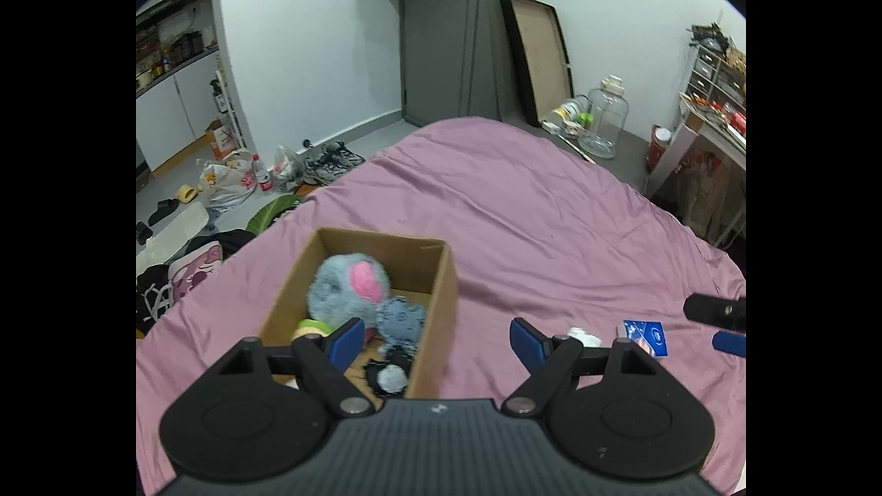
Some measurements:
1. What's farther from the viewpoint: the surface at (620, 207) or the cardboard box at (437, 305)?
The surface at (620, 207)
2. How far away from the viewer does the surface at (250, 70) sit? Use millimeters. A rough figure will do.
Approx. 785 millimeters
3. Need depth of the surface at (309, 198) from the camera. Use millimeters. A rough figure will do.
Approx. 448 millimeters
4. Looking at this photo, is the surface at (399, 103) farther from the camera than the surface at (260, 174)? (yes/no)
Yes
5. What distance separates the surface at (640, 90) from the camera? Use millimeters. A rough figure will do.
Approx. 650 millimeters
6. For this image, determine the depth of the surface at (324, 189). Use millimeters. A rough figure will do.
Approx. 457 millimeters
